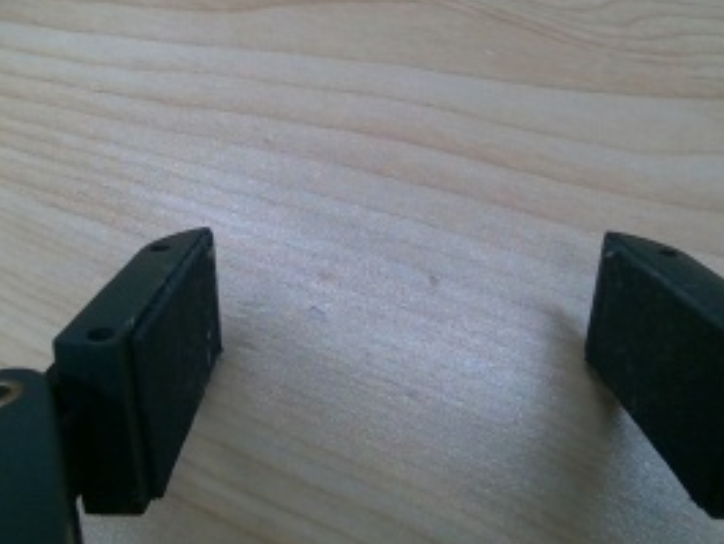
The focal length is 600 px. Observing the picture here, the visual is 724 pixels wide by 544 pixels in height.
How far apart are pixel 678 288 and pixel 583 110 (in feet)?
0.23

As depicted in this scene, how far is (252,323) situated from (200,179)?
34 millimetres

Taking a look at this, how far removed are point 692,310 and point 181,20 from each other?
128mm

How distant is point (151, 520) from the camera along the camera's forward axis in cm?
9.3

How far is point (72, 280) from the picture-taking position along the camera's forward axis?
11.1cm

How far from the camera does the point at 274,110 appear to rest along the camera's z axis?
0.13 m

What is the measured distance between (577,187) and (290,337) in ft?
0.21

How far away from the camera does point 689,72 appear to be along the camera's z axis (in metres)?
0.14

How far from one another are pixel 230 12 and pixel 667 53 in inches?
4.14

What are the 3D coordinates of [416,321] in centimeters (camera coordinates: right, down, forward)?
(1.0, 0.9, 10.8)

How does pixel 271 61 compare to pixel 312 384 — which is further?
pixel 271 61

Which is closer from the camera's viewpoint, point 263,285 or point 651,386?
point 651,386

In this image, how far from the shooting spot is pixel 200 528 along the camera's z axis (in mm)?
93

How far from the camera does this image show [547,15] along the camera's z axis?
14.3 centimetres

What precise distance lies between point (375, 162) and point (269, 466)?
63mm

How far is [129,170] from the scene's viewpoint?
122mm

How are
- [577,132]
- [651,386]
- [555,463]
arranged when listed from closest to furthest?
1. [651,386]
2. [555,463]
3. [577,132]

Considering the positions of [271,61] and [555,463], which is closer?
[555,463]

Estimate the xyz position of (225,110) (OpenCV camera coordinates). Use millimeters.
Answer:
(-30, -36, 129)

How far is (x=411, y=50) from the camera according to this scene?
0.14 m

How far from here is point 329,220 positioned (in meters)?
0.12

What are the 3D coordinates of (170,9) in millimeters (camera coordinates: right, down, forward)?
(-47, -65, 143)

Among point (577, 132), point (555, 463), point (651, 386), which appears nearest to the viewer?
point (651, 386)
